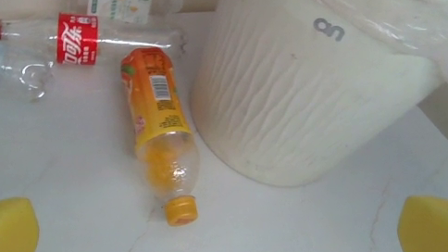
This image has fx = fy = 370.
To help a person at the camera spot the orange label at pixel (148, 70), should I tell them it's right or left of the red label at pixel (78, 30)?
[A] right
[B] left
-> A
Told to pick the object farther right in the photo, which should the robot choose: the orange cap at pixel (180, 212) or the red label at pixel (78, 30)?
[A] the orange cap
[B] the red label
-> A
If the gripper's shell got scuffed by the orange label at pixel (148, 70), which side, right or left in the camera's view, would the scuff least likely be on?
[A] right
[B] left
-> A
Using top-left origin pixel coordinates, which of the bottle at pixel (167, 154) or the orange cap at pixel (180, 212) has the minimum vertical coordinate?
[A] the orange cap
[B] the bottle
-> B
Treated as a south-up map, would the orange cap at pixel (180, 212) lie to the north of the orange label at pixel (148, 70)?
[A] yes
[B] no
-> A
